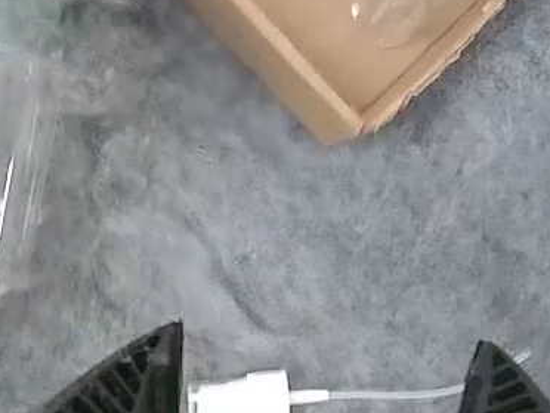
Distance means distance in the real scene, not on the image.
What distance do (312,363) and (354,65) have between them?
0.424ft

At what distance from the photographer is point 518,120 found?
0.984 feet

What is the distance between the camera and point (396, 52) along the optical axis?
29.5 centimetres

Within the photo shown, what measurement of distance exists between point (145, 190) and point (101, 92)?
4.5cm

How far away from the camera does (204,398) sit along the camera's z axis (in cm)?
27.4

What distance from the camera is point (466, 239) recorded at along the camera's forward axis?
0.29 metres

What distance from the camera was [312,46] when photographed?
0.29m

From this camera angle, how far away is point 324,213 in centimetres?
28.9

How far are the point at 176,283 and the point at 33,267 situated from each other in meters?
0.06

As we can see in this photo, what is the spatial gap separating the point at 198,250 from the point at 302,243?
0.147 feet

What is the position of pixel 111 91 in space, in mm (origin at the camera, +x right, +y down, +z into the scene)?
(-69, -49, 283)

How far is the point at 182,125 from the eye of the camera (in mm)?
285

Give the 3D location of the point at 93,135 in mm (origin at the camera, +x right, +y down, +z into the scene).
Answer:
(-77, -30, 281)

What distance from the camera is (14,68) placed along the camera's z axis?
27.9 cm

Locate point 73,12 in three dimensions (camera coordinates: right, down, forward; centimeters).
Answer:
(-8.5, -8.2, 28.3)

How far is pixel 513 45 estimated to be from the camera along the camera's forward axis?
30.2 cm

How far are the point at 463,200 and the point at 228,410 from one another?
135 mm

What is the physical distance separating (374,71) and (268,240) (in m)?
0.09
